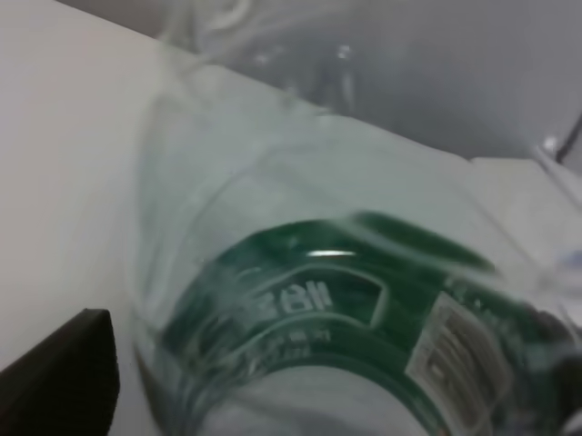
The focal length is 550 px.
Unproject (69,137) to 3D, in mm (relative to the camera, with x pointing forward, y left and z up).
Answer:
(224, 90, 32)

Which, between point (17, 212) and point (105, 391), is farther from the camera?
point (17, 212)

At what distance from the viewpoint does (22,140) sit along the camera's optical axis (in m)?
0.216

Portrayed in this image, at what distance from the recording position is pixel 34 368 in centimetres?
9.2

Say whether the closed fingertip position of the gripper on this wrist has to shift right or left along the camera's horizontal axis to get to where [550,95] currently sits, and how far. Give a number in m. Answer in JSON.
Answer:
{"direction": "right", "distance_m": 0.121}

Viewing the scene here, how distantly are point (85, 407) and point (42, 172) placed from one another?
133 millimetres

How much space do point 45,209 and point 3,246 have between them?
2.0 centimetres

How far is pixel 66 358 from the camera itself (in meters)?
0.095

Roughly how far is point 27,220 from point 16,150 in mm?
39

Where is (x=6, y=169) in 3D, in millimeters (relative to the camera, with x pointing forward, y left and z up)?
(203, 104, 18)

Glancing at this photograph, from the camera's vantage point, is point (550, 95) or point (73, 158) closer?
point (73, 158)

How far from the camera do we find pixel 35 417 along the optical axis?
3.15 inches

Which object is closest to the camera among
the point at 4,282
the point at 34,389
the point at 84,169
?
the point at 34,389

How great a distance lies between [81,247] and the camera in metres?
0.185

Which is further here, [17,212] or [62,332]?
[17,212]

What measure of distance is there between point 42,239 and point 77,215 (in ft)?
0.051

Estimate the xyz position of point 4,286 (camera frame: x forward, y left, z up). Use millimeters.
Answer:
(167, 86, -20)

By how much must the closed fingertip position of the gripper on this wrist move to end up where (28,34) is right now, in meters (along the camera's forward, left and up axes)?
(0.156, 0.133, 0.121)

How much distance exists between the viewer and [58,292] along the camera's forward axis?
170 mm

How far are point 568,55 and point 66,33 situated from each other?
0.243 meters

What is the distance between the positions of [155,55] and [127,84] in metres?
0.035

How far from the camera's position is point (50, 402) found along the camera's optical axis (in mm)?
84

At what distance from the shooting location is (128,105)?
0.827 ft

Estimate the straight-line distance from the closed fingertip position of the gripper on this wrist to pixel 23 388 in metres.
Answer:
0.056

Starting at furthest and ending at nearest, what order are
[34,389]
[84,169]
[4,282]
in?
[84,169] → [4,282] → [34,389]

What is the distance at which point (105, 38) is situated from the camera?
292mm

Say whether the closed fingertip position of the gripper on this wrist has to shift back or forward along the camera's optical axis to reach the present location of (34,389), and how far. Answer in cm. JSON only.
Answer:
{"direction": "back", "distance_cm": 3.4}
